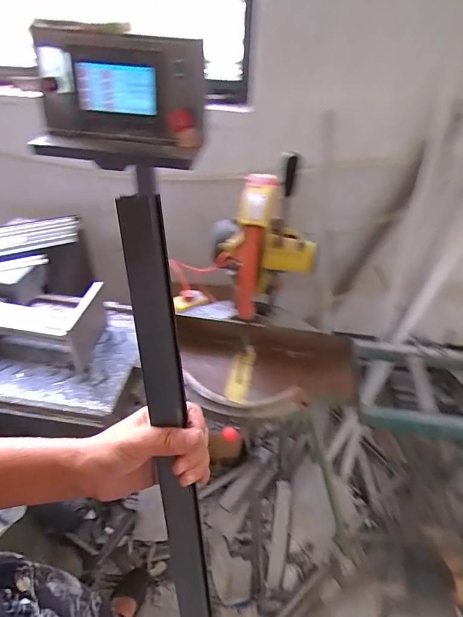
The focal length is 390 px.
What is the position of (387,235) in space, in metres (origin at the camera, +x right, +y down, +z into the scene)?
(0.511, -0.239, 1.268)

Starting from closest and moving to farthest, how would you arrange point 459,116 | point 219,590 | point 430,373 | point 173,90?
point 173,90 < point 459,116 < point 219,590 < point 430,373

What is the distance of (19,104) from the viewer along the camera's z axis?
1.29 meters

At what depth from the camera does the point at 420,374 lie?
3.604ft

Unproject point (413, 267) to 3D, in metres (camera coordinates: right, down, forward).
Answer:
(0.526, -0.120, 1.119)

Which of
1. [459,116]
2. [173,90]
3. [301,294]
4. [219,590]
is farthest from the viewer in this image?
[301,294]

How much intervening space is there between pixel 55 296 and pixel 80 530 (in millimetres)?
793

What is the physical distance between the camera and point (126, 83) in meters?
0.82

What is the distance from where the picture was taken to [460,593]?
1.13m

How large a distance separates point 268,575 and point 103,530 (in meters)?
0.56

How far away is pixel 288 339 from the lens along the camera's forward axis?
1050mm

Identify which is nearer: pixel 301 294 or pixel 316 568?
pixel 316 568

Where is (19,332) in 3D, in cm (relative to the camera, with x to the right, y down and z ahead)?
(-56.0, 6.5, 101.8)

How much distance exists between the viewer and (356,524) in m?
1.33

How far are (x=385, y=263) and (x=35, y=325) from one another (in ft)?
3.50

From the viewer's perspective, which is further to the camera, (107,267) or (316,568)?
(107,267)

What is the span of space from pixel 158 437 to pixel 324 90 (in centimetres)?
136.6

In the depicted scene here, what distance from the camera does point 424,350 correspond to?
1.09 metres

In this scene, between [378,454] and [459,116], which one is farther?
[378,454]

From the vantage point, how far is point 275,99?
1.27m

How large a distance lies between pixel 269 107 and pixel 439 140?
534mm

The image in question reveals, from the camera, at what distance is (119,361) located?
1.01 meters

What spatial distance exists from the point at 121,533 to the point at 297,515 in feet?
1.96
